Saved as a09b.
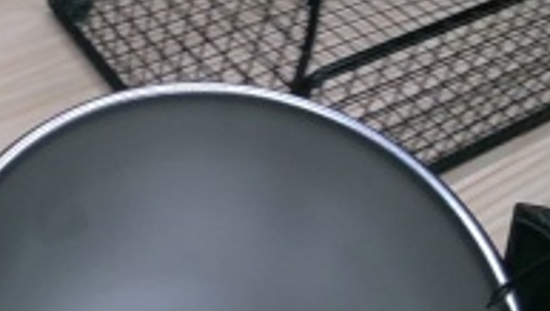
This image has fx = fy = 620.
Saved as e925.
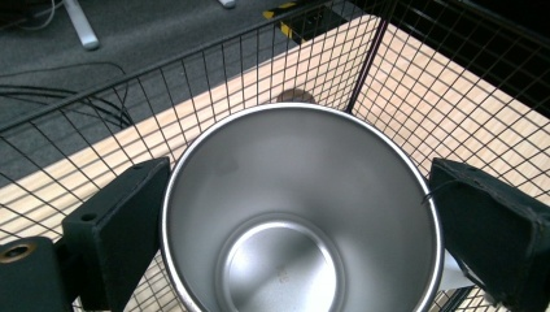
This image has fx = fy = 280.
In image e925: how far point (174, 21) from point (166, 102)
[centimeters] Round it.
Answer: 59
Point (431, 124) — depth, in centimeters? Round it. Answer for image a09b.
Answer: 32
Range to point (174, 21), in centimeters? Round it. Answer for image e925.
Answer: 151
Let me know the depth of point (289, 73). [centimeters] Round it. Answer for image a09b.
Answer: 34
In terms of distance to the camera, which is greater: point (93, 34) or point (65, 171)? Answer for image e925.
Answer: point (93, 34)
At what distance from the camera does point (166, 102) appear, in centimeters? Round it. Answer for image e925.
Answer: 119
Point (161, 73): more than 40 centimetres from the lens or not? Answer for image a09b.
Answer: no
